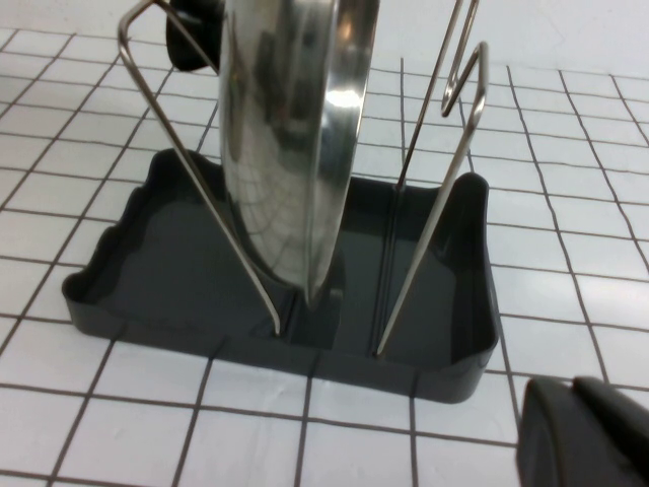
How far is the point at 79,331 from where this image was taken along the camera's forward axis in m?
0.309

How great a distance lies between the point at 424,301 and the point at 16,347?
0.210 metres

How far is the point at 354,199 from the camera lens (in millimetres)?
396

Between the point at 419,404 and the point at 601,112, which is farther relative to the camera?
the point at 601,112

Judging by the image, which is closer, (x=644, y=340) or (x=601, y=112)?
(x=644, y=340)

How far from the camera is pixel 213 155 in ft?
1.413

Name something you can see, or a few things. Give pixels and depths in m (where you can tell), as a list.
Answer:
- tray (446, 355): 0.318 m
- lid (289, 142)

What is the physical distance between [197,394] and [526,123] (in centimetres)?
35.1

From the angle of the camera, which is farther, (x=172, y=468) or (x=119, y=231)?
(x=119, y=231)

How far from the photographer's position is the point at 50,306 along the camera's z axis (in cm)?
32.0

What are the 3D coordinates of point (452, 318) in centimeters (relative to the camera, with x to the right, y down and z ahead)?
(7.1, 3.3, 33.7)

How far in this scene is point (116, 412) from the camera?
0.910 feet

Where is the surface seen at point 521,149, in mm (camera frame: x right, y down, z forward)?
(151, -81, 469)

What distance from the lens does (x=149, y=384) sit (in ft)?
0.950

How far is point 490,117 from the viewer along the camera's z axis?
0.500 meters

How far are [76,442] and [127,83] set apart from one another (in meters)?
0.315

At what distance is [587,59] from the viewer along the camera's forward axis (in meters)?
0.548

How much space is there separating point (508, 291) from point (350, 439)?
0.138 meters
